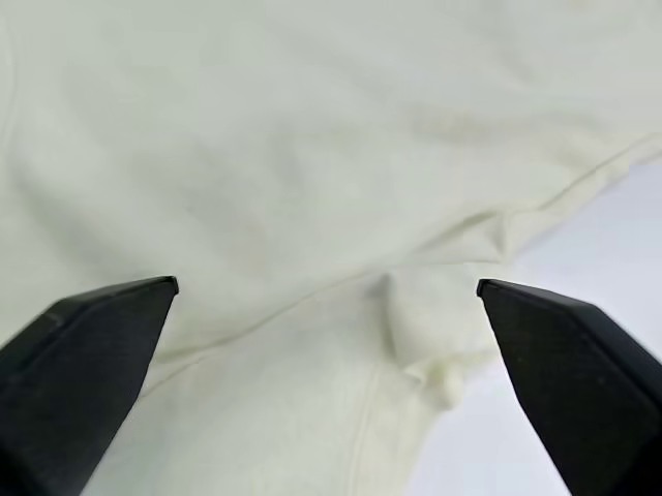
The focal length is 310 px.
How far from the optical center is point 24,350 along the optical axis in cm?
5.4

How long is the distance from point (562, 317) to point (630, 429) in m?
0.022

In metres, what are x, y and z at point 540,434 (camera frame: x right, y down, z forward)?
(0.047, 0.038, 0.070)

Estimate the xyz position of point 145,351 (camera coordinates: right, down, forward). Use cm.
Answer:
(-4.9, 2.3, 8.3)

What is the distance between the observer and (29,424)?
0.051 m

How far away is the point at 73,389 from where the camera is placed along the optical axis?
60 mm

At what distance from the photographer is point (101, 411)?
0.067 meters

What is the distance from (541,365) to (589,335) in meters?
0.015

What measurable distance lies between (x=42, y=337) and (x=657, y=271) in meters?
0.291

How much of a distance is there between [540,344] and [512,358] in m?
0.012

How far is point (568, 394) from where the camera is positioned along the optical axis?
6.3cm

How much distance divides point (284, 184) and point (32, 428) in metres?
0.126

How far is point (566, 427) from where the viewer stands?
0.206 ft

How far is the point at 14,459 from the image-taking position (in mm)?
48

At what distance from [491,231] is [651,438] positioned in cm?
14.3

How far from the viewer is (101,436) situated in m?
0.067

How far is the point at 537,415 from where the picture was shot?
7.1 centimetres

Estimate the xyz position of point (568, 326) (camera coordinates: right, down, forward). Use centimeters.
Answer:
(4.8, 1.2, 6.3)
